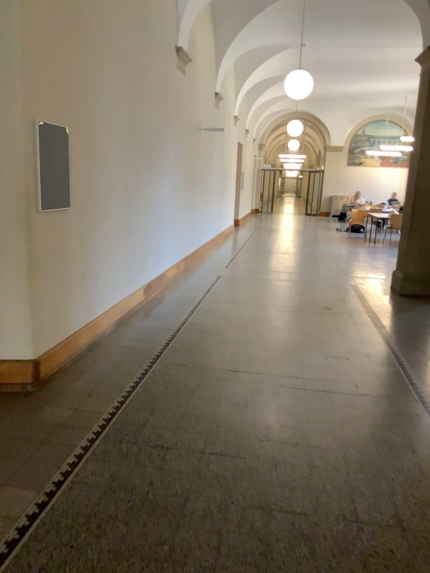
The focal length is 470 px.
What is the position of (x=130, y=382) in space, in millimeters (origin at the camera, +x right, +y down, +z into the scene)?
(-625, 762, 3525)

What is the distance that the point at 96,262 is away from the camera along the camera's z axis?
426cm

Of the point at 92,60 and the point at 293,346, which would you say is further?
the point at 293,346

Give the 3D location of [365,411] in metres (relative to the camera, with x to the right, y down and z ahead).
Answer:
(1.04, 0.90, 3.26)

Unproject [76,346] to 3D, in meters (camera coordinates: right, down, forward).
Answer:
(-1.15, 0.56, 3.95)

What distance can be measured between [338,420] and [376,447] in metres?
0.34

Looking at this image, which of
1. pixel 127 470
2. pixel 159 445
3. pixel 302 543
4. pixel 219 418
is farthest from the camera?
pixel 219 418

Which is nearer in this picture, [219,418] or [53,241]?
[219,418]

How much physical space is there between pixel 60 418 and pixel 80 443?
13.4 inches

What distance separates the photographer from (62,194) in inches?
136

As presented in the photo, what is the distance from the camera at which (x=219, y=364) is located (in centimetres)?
396

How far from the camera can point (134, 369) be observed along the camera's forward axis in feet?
12.4

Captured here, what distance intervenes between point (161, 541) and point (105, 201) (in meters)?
3.05

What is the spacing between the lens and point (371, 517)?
7.27ft

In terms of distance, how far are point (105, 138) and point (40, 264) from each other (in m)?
1.46

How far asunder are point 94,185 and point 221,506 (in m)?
2.84

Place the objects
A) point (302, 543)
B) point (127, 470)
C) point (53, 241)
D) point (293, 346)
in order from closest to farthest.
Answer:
point (302, 543), point (127, 470), point (53, 241), point (293, 346)

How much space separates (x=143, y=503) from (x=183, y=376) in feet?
4.91

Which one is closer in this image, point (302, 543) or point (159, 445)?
point (302, 543)

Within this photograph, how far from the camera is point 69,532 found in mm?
2029

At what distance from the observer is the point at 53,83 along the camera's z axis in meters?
3.27

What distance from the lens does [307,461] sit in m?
2.64

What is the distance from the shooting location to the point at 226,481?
2436 mm
